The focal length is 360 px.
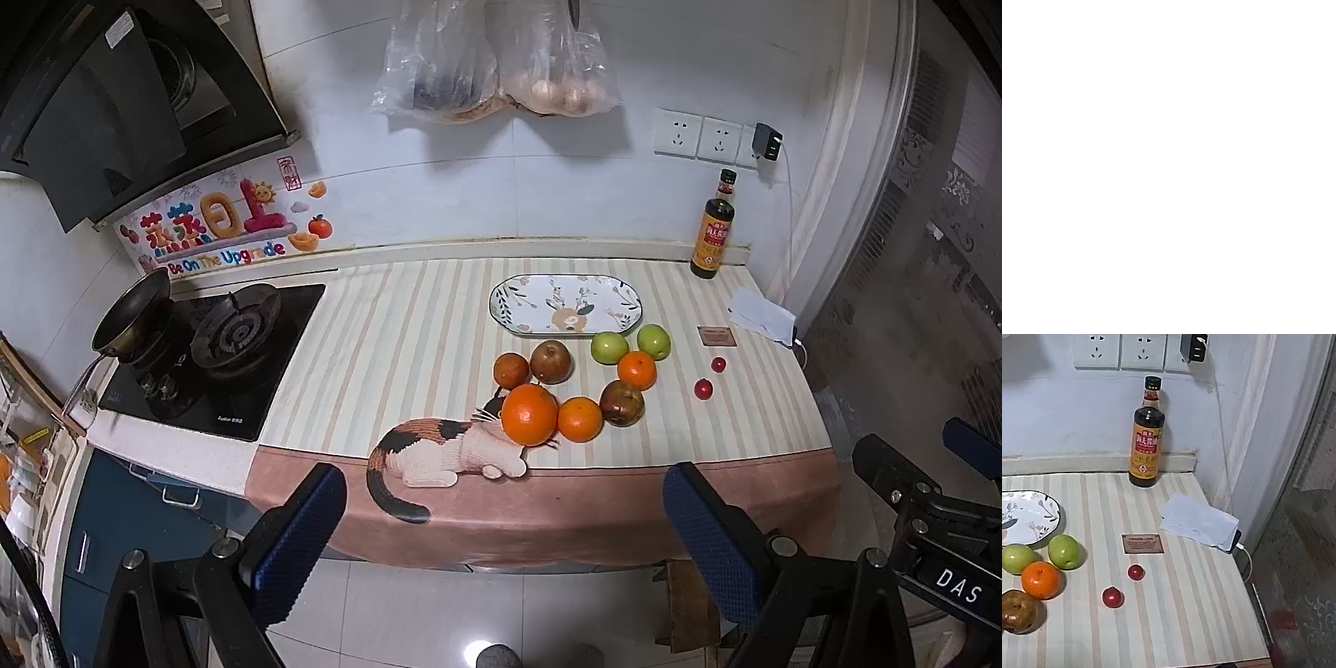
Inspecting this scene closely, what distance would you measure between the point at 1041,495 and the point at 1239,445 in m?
0.414

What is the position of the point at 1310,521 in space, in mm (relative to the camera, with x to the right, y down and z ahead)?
(283, 28, 672)

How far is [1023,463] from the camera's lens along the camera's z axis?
0.754 metres

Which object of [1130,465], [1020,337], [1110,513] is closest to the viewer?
[1020,337]

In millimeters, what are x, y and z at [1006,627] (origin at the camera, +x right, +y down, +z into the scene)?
(-227, 179, 449)

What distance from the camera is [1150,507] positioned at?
757mm

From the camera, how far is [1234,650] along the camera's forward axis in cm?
53.6

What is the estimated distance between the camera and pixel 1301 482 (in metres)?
0.696

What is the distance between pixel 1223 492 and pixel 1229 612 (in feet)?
0.971

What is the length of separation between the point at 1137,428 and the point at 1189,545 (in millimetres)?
255

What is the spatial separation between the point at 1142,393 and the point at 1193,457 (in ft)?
0.687

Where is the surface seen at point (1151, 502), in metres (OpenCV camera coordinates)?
(-0.038, 0.003, 0.769)

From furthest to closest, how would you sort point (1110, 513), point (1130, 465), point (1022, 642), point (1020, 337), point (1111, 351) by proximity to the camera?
point (1130, 465), point (1110, 513), point (1111, 351), point (1020, 337), point (1022, 642)

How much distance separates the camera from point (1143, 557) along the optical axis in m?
0.645

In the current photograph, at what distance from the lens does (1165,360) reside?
0.697 meters

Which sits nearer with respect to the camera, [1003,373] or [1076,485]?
[1003,373]

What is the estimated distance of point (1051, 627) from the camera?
49.7 centimetres

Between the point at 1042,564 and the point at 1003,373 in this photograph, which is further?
the point at 1003,373

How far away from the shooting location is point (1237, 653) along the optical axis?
533 millimetres

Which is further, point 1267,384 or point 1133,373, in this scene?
point 1133,373

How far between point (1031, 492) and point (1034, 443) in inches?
4.97

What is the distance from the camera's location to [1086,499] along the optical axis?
73.8 centimetres

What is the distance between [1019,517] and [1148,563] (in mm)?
266
